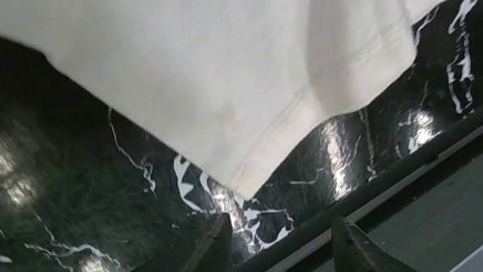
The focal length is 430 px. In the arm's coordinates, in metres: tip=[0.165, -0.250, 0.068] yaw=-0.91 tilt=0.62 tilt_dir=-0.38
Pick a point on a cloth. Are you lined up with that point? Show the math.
Cloth: at (232, 22)
Spot straight below the gripper: (210, 150)
Error right in the image ≈ 0.014 m
Error up in the image ≈ 0.055 m
Image right, in the arm's axes = (cos(yaw), sin(yaw)) = (cos(-0.91), sin(-0.91)) = (0.614, -0.790)
Image up, in the arm's axes = (-sin(yaw), cos(yaw)) = (0.790, 0.614)
Move = error right × image right + error up × image up = 0.014 × (0.614, -0.790) + 0.055 × (0.790, 0.614) = (0.052, 0.023) m
New position = tip + move = (0.165, -0.250) + (0.052, 0.023) = (0.217, -0.227) m
Distance to move = √(0.052² + 0.023²) = 0.057 m
Lined up (within 0.02 m)? 0.057 ≥ 0.02, so no
